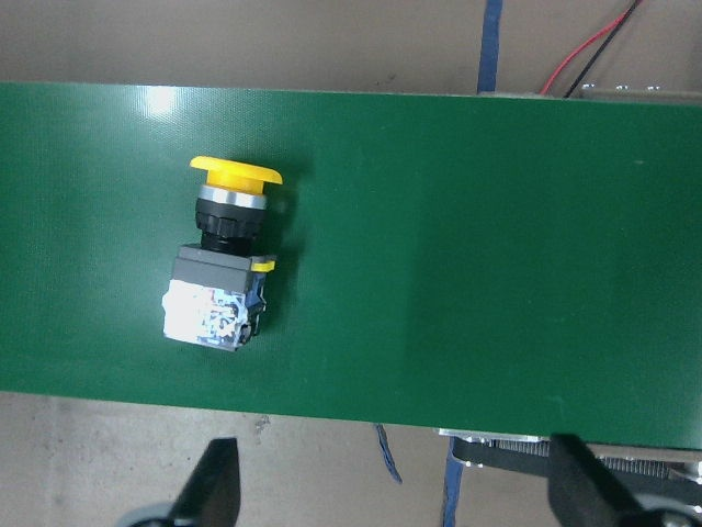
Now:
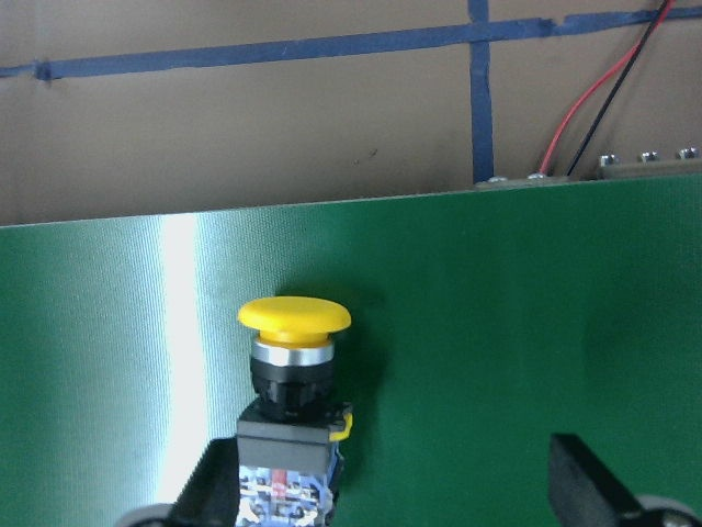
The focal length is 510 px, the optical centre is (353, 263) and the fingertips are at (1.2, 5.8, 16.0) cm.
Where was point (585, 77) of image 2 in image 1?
[581, 32]
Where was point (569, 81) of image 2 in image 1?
[568, 34]
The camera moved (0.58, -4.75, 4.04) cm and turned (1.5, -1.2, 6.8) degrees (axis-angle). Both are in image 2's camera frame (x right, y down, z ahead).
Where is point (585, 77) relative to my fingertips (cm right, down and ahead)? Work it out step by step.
In image 1: (581, 32)
Lens distortion: small
Corrected for the turn = (581, 32) rotated by (-1.5, 1.2, -6.8) degrees = (563, 20)
Parallax in y = 20 - 77 = -57 px
Pixels from centre = 20 - 263 = -243 px
Depth = (focal length × move down - pixels from centre × move ahead) / parallax = (510 × (-4.75) - (-243) × 4.04) / (-57) = (-2422.5 - (-981.72)) / (-57) = -1440.78 / (-57) = 25.3 cm
Right of the camera = (x - centre x) × depth / focal length = (585 - 353) × 25.3 / 510 = 11.5 cm
Down from the camera = (y - centre y) × depth / focal length = (77 - 263) × 25.3 / 510 = -9.2 cm
From the fingertips = (right, down, depth) - fingertips = (11.5, -9.2, 25.3) - (1.2, 5.8, 16.0) = (10.3, -15.0, 9.3) cm
Between the fingers? no
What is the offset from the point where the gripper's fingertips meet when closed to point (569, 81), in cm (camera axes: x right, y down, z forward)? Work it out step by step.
In image 1: (568, 34)
Lens distortion: small
Corrected for the turn = (568, 34) rotated by (-1.5, 1.2, -6.8) degrees = (550, 24)
Parallax in y = 24 - 81 = -57 px
Pixels from centre = 24 - 263 = -239 px
Depth = (focal length × move down - pixels from centre × move ahead) / parallax = (510 × (-4.75) - (-239) × 4.04) / (-57) = (-2422.5 - (-965.56)) / (-57) = -1456.94 / (-57) = 25.6 cm
Right of the camera = (x - centre x) × depth / focal length = (569 - 353) × 25.6 / 510 = 10.8 cm
Down from the camera = (y - centre y) × depth / focal length = (81 - 263) × 25.6 / 510 = -9.1 cm
From the fingertips = (right, down, depth) - fingertips = (10.8, -9.1, 25.6) - (1.2, 5.8, 16.0) = (9.6, -14.9, 9.6) cm
Between the fingers? no
